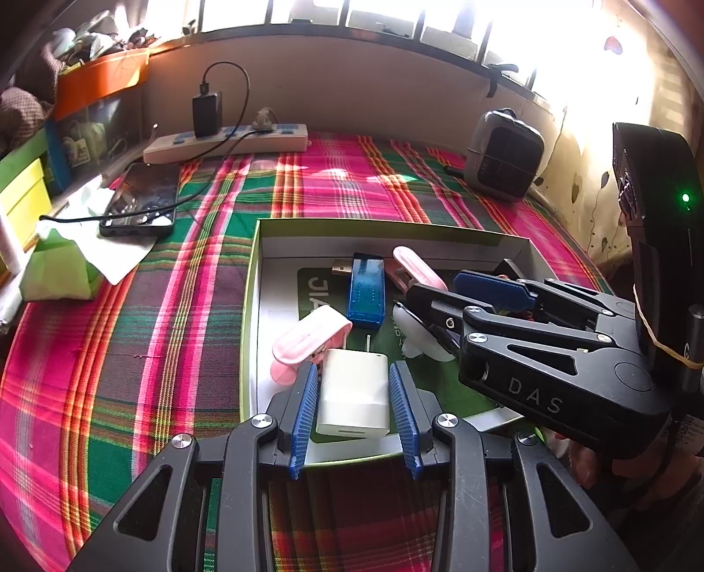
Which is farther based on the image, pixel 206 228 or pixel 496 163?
pixel 496 163

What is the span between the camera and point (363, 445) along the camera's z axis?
121 mm

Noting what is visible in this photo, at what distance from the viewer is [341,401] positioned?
0.112 metres

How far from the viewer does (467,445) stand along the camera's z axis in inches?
2.49

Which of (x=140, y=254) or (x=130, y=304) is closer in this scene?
(x=130, y=304)

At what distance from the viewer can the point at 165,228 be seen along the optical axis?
18.7 centimetres

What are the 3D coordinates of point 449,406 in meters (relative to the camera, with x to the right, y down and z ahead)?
(0.057, 0.062, 0.141)

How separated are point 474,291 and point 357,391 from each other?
0.319 feet

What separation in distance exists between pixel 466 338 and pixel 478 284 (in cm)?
8.4

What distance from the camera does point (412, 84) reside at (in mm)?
385

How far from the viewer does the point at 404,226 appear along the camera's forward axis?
19.1cm

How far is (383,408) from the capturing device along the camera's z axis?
0.371 feet

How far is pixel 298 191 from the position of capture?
0.254 m

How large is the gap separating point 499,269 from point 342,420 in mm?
175

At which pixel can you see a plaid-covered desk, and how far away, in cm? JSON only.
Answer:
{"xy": [132, 374], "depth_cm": 11.8}

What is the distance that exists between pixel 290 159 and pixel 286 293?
22.8cm

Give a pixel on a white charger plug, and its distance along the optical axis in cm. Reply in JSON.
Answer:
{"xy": [354, 396], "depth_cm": 11.5}

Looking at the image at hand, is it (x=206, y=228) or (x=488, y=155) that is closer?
(x=206, y=228)

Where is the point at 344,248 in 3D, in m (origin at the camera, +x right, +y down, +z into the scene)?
(-0.005, -0.037, 0.194)
